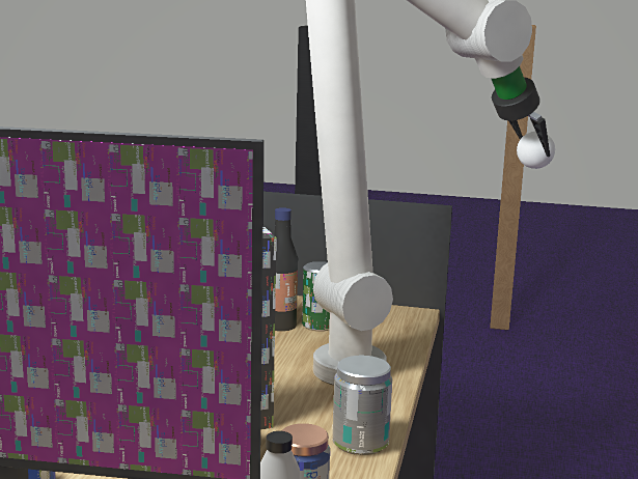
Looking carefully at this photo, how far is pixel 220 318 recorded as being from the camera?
88.6 centimetres

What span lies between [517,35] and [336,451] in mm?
698

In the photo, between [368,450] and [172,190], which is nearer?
[172,190]

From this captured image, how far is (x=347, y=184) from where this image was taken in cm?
141.0

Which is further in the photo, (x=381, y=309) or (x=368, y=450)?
(x=381, y=309)

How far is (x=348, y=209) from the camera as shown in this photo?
4.670ft

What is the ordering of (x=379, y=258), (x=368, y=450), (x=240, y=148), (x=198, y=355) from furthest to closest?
1. (x=379, y=258)
2. (x=368, y=450)
3. (x=198, y=355)
4. (x=240, y=148)

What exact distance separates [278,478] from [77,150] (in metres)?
0.429

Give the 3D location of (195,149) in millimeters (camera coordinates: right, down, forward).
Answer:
(-115, -84, 845)

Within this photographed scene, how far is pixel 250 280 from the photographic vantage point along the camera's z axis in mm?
871

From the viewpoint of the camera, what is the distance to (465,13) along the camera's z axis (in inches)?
55.05

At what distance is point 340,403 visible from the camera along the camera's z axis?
4.142 feet

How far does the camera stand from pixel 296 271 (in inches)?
67.41

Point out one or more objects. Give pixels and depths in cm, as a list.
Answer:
- bottle [285,273]: 169.6 cm
- ball [534,151]: 158.5 cm
- jar [362,404]: 124.6 cm

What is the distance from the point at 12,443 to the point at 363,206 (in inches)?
26.64

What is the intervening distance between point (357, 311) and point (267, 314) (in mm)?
215

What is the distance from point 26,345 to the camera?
922 millimetres

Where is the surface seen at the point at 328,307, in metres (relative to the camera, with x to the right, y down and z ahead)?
(0.015, 0.112, 1.496)
